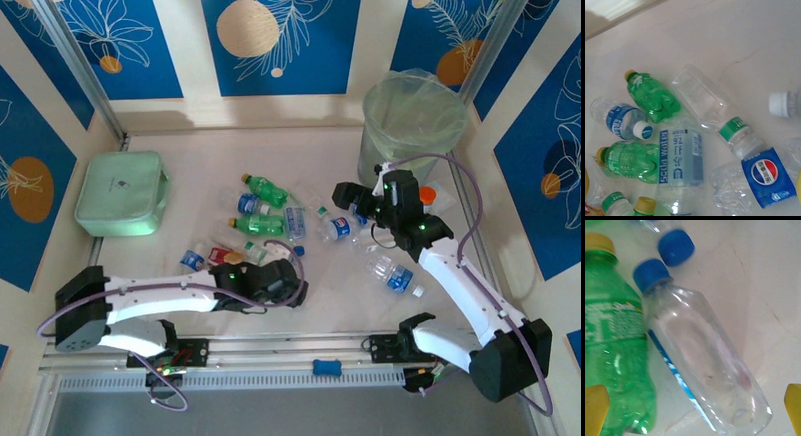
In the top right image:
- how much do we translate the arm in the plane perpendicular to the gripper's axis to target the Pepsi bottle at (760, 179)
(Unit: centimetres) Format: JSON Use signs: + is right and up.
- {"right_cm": 7.3, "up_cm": -10.1}
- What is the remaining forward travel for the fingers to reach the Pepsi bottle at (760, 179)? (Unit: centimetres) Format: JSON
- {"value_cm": 9.3}
